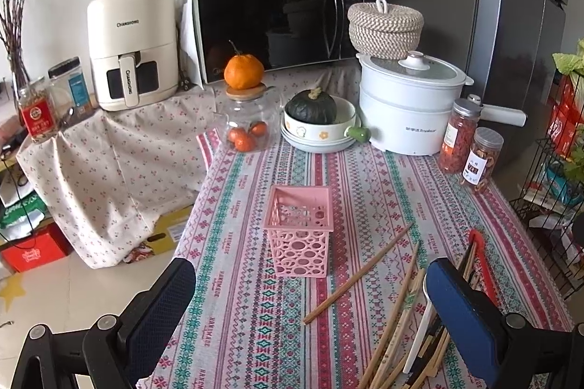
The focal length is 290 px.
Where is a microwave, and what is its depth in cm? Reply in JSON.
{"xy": [286, 18], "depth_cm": 62.8}
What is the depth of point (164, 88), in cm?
62.5
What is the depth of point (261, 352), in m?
0.285
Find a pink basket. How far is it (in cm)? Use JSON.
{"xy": [299, 244], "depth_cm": 33.6}
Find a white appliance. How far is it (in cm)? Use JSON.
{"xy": [129, 26], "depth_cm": 48.5}
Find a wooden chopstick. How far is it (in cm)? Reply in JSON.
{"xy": [364, 270], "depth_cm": 37.6}
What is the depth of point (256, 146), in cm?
62.4
